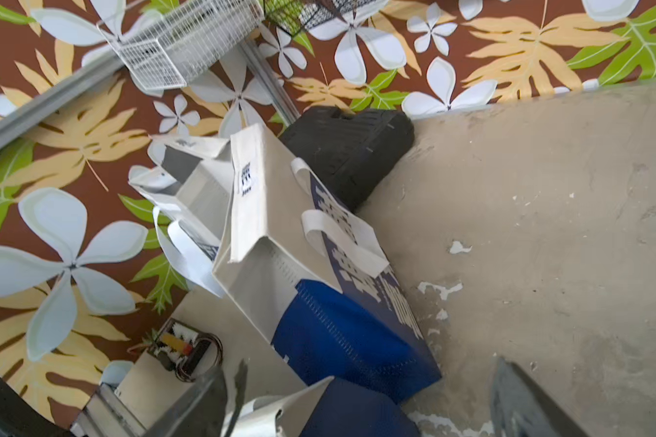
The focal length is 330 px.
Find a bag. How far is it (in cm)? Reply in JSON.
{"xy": [326, 257], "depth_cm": 27.6}
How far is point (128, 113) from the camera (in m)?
0.674
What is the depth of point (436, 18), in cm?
63.5
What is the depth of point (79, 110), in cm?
61.0
